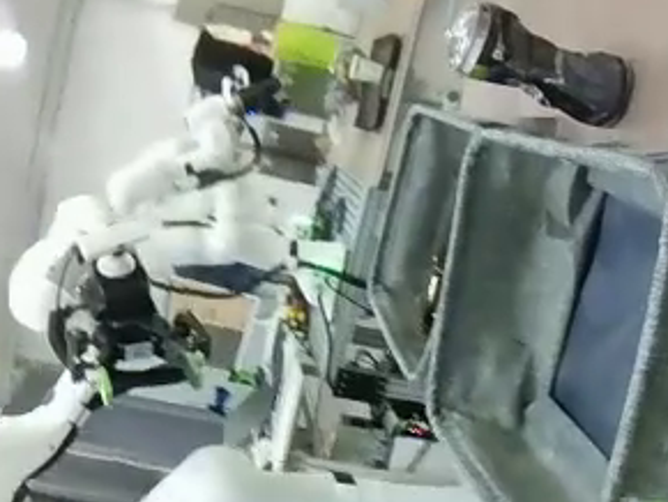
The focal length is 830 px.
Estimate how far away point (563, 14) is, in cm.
74.7
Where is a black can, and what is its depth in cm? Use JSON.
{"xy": [542, 65], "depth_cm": 56.9}
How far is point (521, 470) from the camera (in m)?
0.551
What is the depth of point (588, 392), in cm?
56.1
